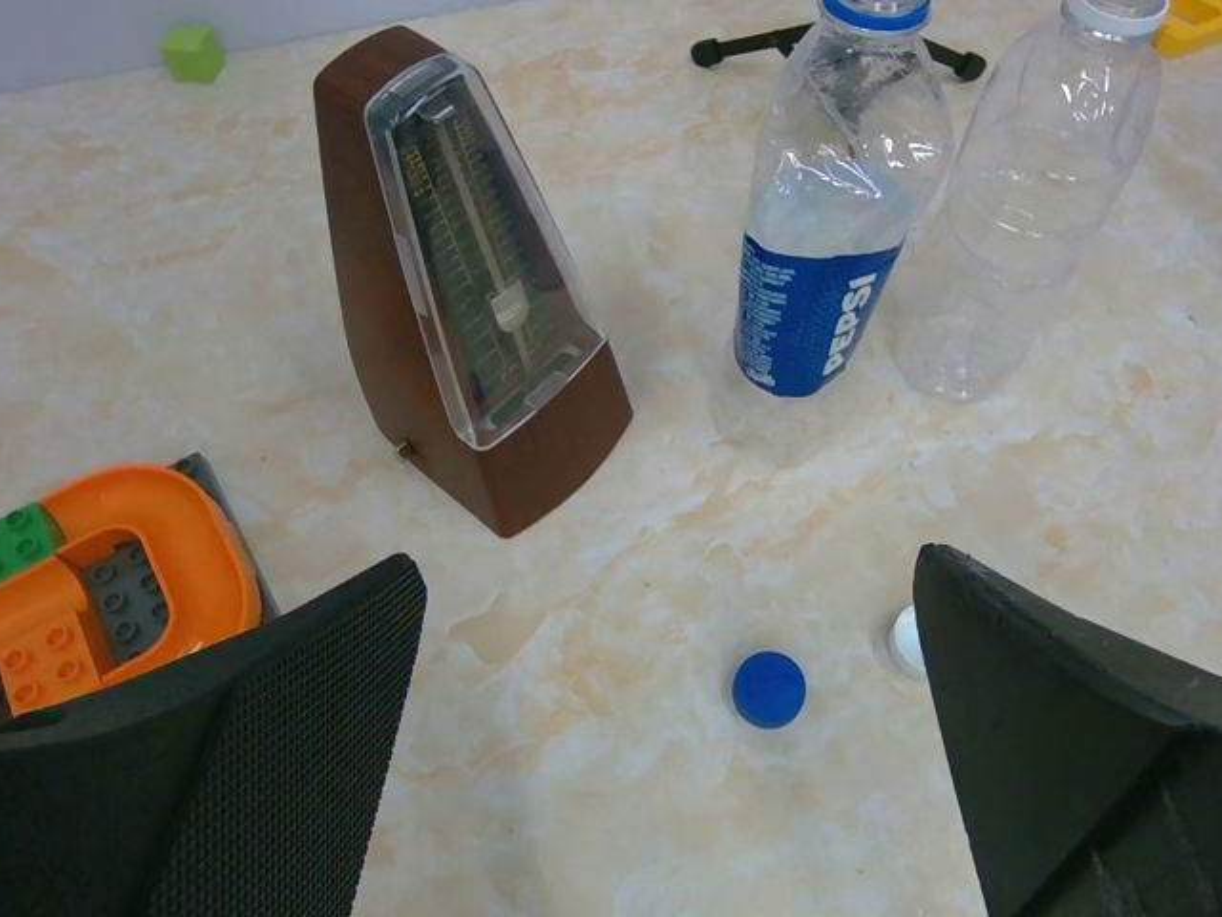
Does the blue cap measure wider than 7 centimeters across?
Nope

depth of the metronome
30.2 centimeters

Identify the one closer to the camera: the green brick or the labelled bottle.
The labelled bottle

